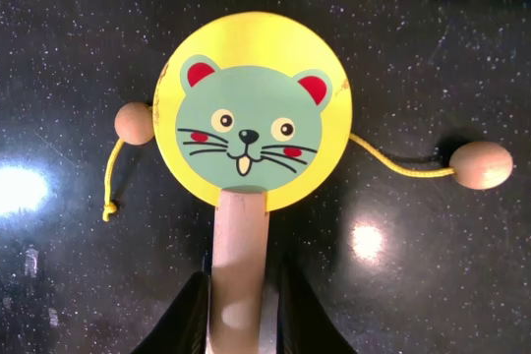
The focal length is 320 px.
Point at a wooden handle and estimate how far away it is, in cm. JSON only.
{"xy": [240, 227], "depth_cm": 7.6}
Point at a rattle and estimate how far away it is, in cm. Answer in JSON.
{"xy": [247, 118], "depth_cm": 7.1}
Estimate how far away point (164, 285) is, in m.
0.105
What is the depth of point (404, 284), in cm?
9.4
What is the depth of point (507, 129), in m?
0.080
